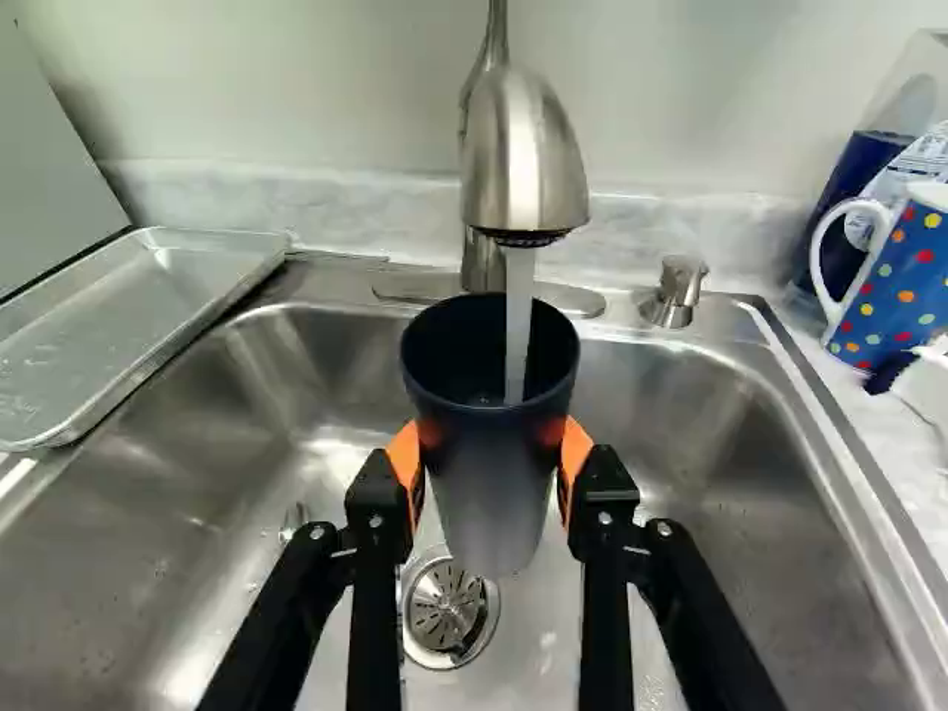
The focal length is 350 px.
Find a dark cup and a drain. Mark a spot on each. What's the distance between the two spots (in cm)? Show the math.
Dark cup: at (495, 525), depth ~ 15.5 cm
Drain: at (449, 606), depth ~ 37.7 cm
Gap in the image plane ~ 18.9 cm
Depth gap = 37.7 - 15.5 = 22.2 cm
Total distance = sqrt(gap in the image plane**2 + depth gap**2) = sqrt(18.9**2 + 22.2**2) = 29.2 cm
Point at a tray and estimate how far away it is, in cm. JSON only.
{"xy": [83, 336], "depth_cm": 35.0}
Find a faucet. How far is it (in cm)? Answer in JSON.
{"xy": [525, 191], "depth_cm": 12.3}
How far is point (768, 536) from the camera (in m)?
0.280
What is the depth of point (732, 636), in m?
0.089
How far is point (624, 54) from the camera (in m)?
0.323
